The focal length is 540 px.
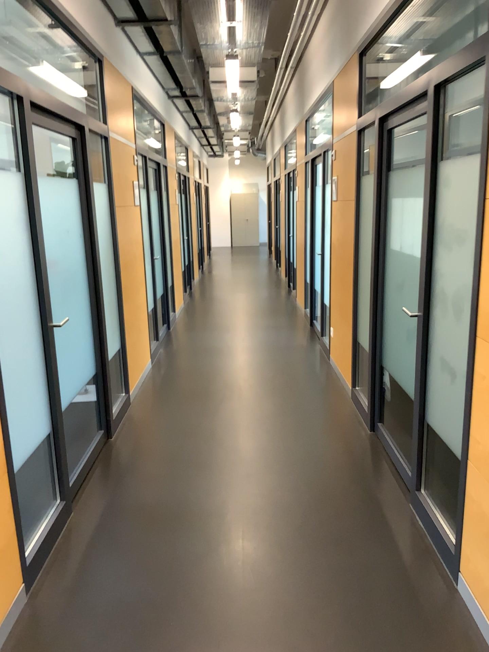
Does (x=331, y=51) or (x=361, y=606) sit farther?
(x=331, y=51)

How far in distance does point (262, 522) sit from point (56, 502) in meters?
1.03

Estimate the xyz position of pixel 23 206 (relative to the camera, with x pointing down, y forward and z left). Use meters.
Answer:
(-0.48, 2.31, 0.94)

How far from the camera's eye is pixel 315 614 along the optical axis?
2125mm

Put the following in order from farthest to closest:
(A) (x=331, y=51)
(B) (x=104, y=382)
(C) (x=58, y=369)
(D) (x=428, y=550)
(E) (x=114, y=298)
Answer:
(A) (x=331, y=51), (E) (x=114, y=298), (B) (x=104, y=382), (C) (x=58, y=369), (D) (x=428, y=550)

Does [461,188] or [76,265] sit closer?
[461,188]

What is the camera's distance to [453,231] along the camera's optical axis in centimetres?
227

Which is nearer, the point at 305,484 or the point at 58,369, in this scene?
the point at 58,369

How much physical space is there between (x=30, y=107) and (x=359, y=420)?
2871mm

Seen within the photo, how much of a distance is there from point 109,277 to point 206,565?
7.09 feet

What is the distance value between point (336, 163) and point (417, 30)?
44.0 inches

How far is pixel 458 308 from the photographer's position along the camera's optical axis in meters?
2.29

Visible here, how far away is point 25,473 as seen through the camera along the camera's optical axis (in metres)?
2.35

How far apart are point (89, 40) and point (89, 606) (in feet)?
10.9

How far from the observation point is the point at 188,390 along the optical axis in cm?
469

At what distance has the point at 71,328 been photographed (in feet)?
10.1

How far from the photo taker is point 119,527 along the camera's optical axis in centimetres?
272

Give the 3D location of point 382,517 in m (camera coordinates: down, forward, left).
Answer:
(1.00, 2.75, -0.70)

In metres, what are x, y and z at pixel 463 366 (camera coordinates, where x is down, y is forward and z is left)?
(0.20, 2.22, -0.90)

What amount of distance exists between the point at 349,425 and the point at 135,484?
157 cm

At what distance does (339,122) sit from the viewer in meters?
4.56

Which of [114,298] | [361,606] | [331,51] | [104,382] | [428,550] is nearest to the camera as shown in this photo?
[361,606]

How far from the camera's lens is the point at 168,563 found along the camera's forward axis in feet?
8.04
